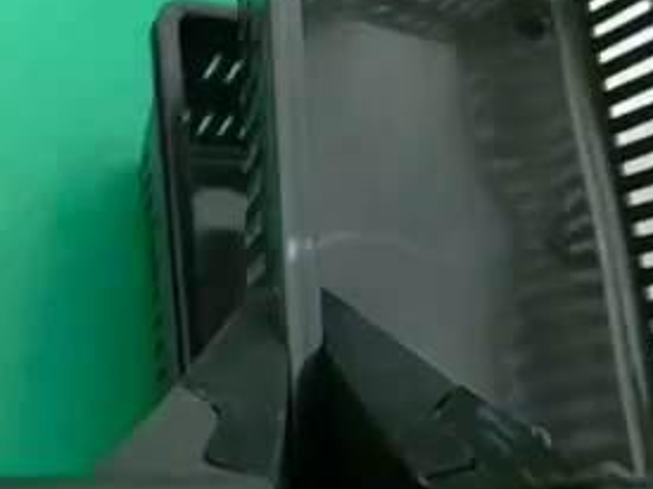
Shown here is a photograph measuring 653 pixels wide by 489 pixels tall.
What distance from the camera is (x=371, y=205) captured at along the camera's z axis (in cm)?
17.0

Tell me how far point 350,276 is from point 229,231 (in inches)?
1.15

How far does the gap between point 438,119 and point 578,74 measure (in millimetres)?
43

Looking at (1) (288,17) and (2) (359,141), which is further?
(2) (359,141)

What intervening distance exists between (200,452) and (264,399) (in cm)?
1.1

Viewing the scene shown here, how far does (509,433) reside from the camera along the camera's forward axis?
2.72 inches

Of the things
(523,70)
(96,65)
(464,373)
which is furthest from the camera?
(96,65)

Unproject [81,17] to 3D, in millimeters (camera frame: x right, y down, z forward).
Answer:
(-80, -74, 238)

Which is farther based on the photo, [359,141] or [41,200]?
[41,200]

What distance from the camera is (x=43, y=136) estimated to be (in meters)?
0.218

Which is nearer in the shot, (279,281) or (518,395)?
(279,281)

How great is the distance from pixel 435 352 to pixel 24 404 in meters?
0.104

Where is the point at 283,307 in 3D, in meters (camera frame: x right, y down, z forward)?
(-0.005, 0.007, 0.093)

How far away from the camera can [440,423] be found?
0.070 metres

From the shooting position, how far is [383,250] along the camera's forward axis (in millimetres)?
169

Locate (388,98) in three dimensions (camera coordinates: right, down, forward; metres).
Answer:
(0.014, -0.034, 0.178)

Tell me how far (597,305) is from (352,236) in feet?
0.199

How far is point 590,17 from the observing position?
0.199m

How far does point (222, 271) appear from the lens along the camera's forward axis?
0.553ft

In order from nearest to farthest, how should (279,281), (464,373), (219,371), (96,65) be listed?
(219,371), (279,281), (464,373), (96,65)

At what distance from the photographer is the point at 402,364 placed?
0.083 m

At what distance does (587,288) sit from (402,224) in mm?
47

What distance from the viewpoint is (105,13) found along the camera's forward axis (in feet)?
0.800
